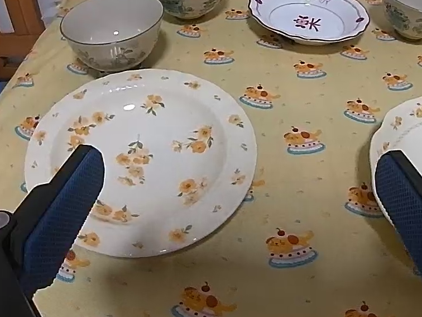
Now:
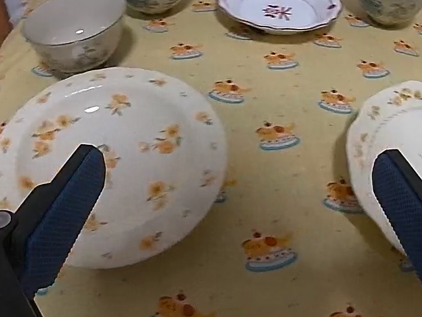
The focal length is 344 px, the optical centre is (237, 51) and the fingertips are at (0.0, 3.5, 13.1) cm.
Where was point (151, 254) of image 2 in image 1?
[180, 245]
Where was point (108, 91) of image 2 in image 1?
[143, 91]
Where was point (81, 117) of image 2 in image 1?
[116, 114]
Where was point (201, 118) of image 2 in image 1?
[233, 121]
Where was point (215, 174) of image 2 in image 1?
[245, 174]
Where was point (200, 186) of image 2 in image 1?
[231, 184]
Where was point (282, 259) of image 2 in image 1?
[303, 257]
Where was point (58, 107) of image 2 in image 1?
[94, 103]
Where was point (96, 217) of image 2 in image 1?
[127, 209]
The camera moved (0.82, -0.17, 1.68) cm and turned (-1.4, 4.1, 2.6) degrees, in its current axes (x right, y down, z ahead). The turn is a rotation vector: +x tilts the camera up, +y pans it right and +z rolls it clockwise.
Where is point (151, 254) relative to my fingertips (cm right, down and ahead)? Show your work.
Match in image 1: (180, 245)
Lens distortion: too large to triangulate
Depth by eye ≈ 18.9 cm
Right of the camera ≈ -5.6 cm
Down from the camera ≈ 13.0 cm
Offset = (right, down, depth) − fingertips = (-5.6, 13.0, 18.9) − (0.0, 3.5, 13.1) = (-5.6, 9.5, 5.8) cm
Between the fingers? no
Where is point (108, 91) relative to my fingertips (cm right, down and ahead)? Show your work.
Match in image 1: (143, 91)
Lens distortion: too large to triangulate
Depth by eye ≈ 32.2 cm
Right of the camera ≈ -12.8 cm
Down from the camera ≈ 4.0 cm
Offset = (right, down, depth) − fingertips = (-12.8, 4.0, 32.2) − (0.0, 3.5, 13.1) = (-12.8, 0.5, 19.1) cm
Between the fingers? no
